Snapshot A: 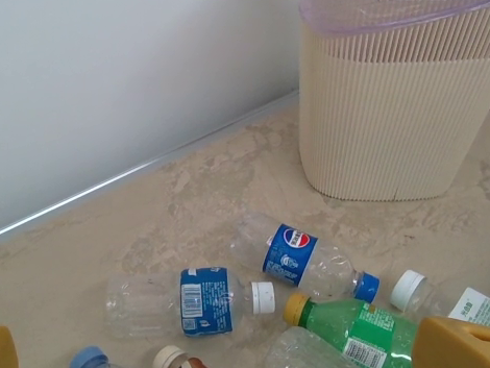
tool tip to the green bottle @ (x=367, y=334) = 28.8 cm
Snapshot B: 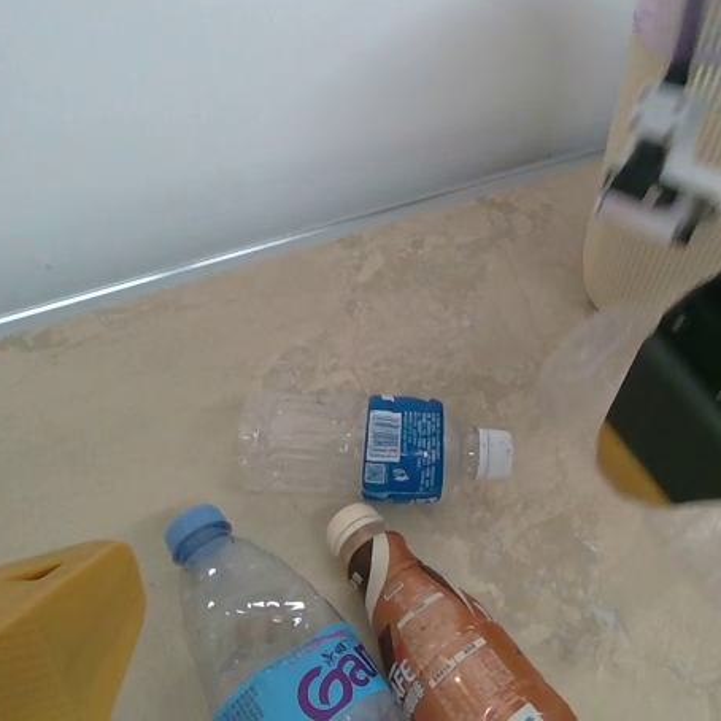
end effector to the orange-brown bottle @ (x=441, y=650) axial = 11.6 cm
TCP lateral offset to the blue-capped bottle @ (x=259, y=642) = 8.2 cm to the left
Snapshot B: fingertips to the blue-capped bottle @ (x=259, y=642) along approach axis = 12.0 cm
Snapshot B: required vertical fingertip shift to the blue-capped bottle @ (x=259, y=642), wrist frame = 17.6 cm down
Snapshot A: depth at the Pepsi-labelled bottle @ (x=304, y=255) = 41.1 cm
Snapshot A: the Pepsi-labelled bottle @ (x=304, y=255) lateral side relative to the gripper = right
